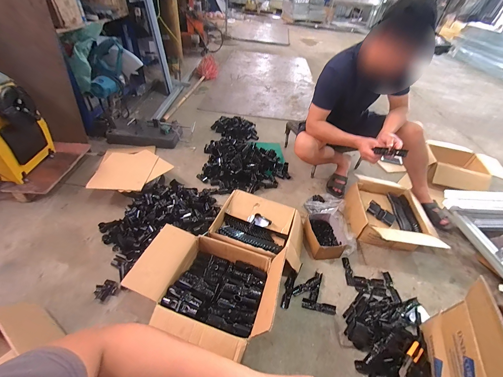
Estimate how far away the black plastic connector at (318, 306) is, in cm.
89.5
